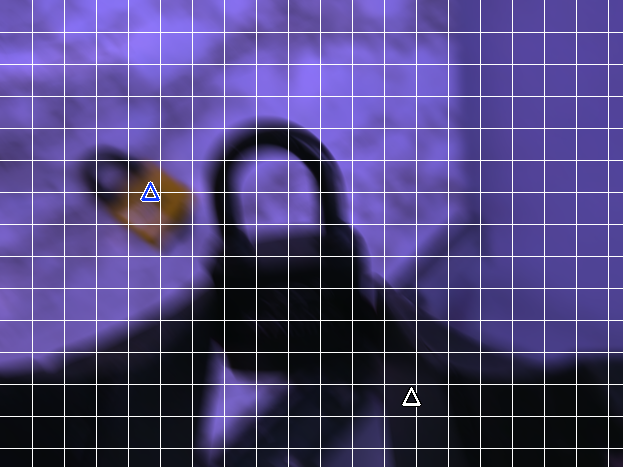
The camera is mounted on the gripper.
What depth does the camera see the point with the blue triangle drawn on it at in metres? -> 0.246 m
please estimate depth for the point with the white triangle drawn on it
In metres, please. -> 0.081 m
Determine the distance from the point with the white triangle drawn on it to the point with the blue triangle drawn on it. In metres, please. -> 0.218 m
